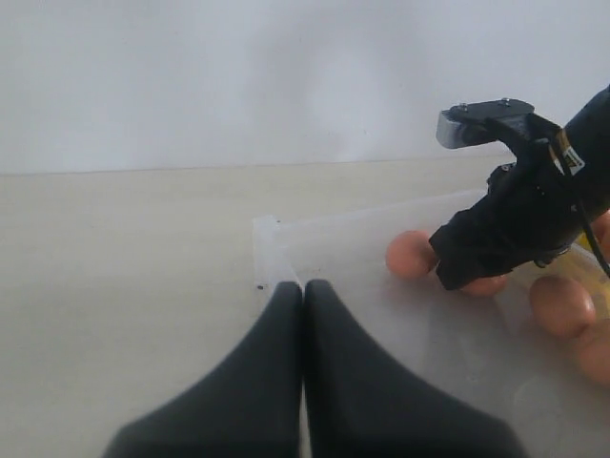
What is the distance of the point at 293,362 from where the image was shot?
8.0 centimetres

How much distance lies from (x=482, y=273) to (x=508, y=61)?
418 mm

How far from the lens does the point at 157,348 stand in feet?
1.24

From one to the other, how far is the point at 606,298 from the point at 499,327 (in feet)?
0.27

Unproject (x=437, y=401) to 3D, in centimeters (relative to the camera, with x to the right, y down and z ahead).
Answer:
(1.8, 2.6, 6.4)

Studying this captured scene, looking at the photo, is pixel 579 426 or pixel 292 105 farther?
pixel 292 105

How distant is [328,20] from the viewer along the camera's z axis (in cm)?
60.2

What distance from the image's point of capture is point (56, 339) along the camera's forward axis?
1.275ft

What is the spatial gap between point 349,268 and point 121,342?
0.701 feet

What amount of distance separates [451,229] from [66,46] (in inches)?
19.66

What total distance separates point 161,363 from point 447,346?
223mm

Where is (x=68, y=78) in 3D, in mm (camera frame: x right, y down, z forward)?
(-296, -163, 598)

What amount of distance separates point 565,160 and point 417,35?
1.253 ft

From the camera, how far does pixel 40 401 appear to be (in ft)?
1.10

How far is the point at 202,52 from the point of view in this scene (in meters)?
0.60

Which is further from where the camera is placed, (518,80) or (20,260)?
(518,80)

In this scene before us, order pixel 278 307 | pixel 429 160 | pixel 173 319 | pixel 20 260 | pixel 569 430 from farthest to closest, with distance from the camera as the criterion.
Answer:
pixel 429 160
pixel 20 260
pixel 173 319
pixel 569 430
pixel 278 307

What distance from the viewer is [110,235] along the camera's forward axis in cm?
52.8

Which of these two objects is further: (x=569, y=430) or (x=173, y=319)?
(x=173, y=319)

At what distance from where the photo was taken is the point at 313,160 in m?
0.70

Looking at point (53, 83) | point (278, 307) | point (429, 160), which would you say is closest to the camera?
point (278, 307)

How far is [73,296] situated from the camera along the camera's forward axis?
43.6 centimetres

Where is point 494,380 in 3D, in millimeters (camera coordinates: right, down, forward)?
(137, 124, 340)
